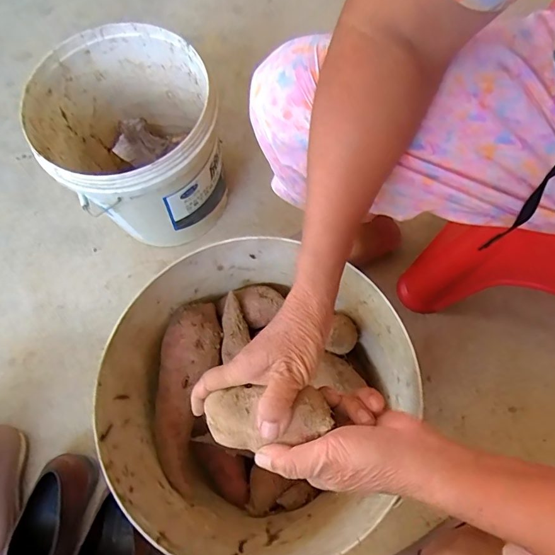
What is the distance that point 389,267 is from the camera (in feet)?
2.396

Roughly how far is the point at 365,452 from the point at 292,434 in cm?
5.3

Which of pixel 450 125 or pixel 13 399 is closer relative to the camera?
pixel 450 125

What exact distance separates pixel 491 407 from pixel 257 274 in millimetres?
447

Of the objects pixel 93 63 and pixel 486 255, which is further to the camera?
pixel 93 63

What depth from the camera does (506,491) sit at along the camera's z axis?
23.9 centimetres

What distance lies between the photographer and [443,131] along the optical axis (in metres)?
0.347

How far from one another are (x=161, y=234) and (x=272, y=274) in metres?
0.283

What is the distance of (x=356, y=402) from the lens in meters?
0.319

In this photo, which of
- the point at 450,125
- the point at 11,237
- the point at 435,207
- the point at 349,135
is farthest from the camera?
the point at 11,237

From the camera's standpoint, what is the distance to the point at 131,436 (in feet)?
1.473

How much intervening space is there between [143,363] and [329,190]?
312mm

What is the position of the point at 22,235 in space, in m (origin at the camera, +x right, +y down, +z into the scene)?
(-0.482, -0.079, 0.786)

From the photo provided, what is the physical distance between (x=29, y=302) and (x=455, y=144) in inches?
28.36

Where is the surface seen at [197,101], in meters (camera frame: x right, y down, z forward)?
(-0.137, -0.303, 0.712)

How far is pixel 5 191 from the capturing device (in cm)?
82.5

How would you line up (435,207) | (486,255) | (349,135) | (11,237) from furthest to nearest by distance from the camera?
(11,237), (486,255), (435,207), (349,135)

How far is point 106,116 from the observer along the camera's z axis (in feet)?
2.296

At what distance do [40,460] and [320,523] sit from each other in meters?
0.483

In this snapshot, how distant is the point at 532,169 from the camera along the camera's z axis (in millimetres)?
358

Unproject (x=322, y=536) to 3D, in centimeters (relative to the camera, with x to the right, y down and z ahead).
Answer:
(4.3, 24.7, 39.5)

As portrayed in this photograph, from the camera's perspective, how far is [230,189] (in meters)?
0.825
